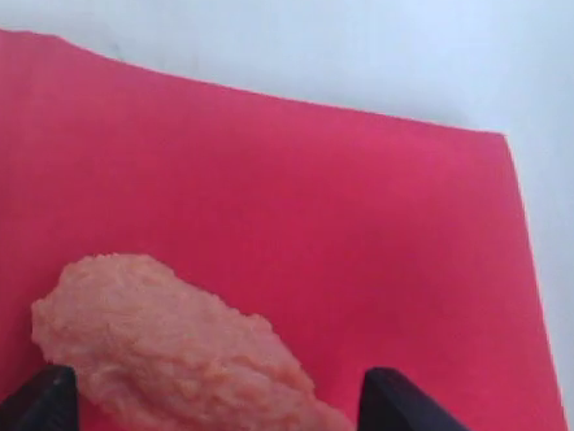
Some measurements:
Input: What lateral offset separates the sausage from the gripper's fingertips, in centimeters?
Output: Left by 0.3 centimeters
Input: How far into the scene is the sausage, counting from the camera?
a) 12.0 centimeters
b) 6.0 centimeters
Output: a)
